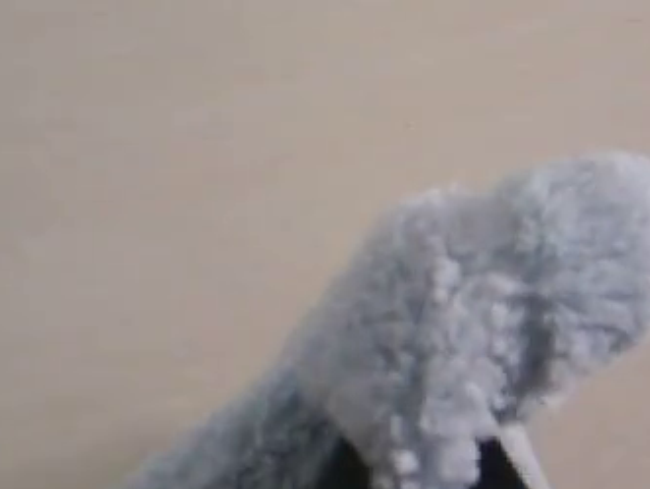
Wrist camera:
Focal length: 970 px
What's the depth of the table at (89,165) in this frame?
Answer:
Looks like 436 mm.
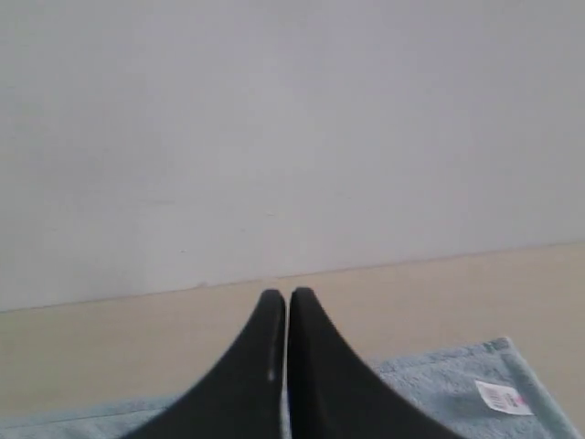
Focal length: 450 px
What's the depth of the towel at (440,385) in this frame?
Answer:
Looks like 453 mm.
